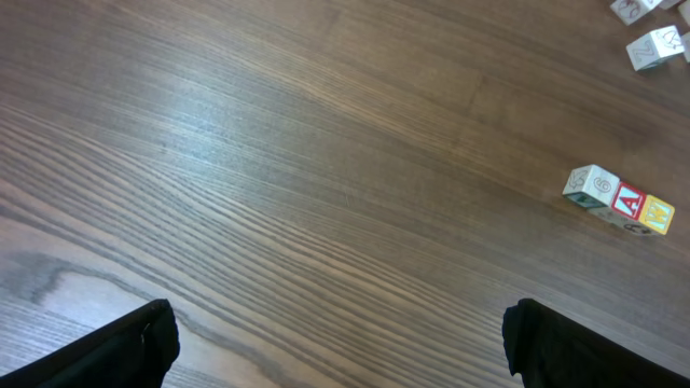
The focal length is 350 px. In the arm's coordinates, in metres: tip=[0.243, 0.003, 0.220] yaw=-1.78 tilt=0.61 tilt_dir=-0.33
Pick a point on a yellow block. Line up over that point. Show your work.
Yellow block: at (658, 210)
Spot straight below the gripper: (323, 268)
Gap right in the image ~ 0.314 m
Gap up in the image ~ 0.056 m
Image right, in the arm's axes = (cos(yaw), sin(yaw)) = (cos(-1.78), sin(-1.78)) = (-0.208, -0.978)
Image up, in the arm's axes = (-sin(yaw), cos(yaw)) = (0.978, -0.208)
Move = gap right * image right + gap up * image up = 0.314 * (-0.208, -0.978) + 0.056 * (0.978, -0.208) = (-0.011, -0.319) m
Target = tip + move = (0.243, 0.003) + (-0.011, -0.319) = (0.232, -0.316) m
Length of the move = sqrt((-0.011)**2 + (-0.319)**2) = 0.319 m
Lined up before moving (within 0.02 m)? 0.319 >= 0.02, so no
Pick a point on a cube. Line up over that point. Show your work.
Cube: at (593, 182)
Spot straight below the gripper: (323, 268)
Gap right in the image ~ 0.251 m
Gap up in the image ~ 0.082 m
Image right, in the arm's axes = (cos(yaw), sin(yaw)) = (cos(-1.78), sin(-1.78)) = (-0.208, -0.978)
Image up, in the arm's axes = (-sin(yaw), cos(yaw)) = (0.978, -0.208)
Move = gap right * image right + gap up * image up = 0.251 * (-0.208, -0.978) + 0.082 * (0.978, -0.208) = (0.028, -0.263) m
Target = tip + move = (0.243, 0.003) + (0.028, -0.263) = (0.271, -0.260) m
Length of the move = sqrt(0.028**2 + (-0.263)**2) = 0.264 m
Lined up before moving (within 0.02 m)? 0.264 >= 0.02, so no
